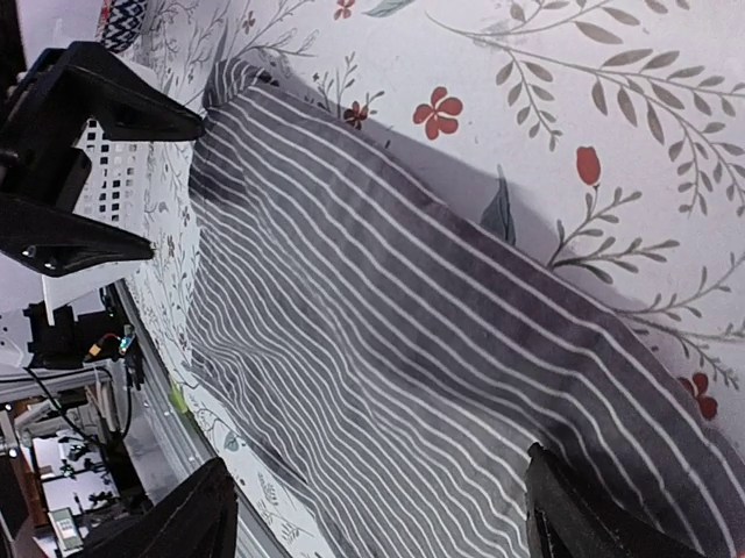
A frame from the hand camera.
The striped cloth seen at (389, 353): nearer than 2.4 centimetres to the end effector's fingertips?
no
